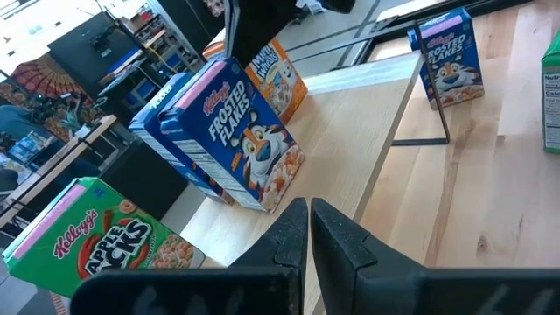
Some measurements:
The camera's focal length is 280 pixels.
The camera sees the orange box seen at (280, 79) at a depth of 34.6 centimeters.
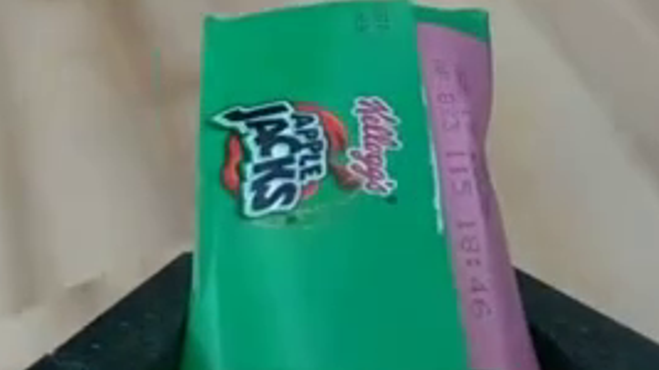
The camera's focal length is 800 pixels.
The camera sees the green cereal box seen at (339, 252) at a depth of 8.3 centimeters.
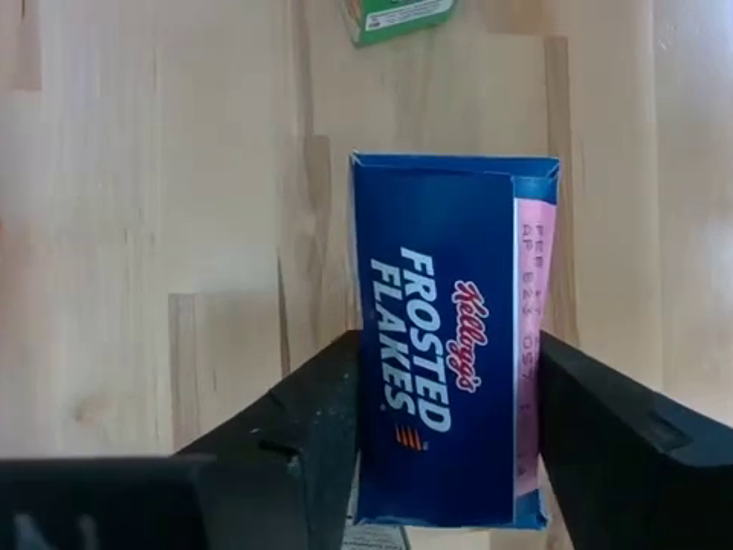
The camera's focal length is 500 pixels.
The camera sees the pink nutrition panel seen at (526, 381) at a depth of 8.8 centimeters.
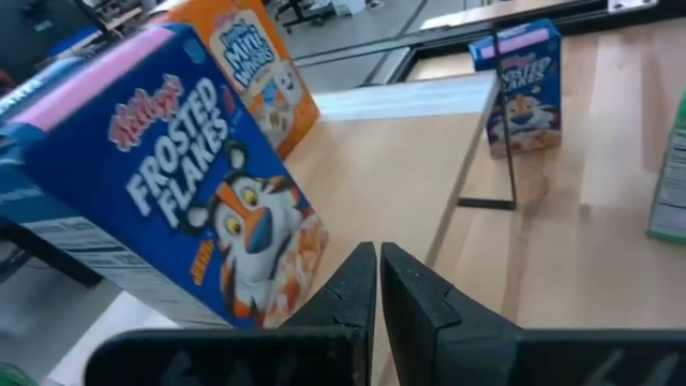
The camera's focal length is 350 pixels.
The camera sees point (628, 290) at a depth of 24.8 centimeters.
